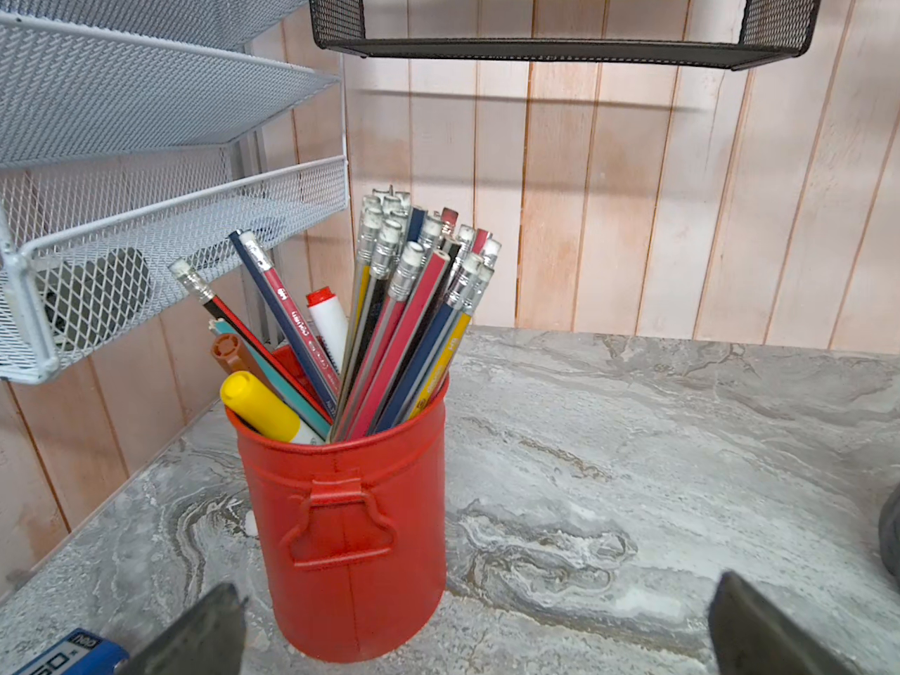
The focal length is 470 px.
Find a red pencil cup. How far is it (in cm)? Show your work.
Position in the image: (350, 504)
Endpoints: (259, 540), (444, 515)
Apparent size = sqrt((444 - 259)^2 + (540 - 515)^2) = 187 px
Actual size: about 7.7 cm
Depth = focal length * actual size / apparent size = 470 * 7.7 / 187 = 19.4 cm
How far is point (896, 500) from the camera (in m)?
0.267
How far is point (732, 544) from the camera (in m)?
0.277
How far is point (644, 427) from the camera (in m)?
0.372
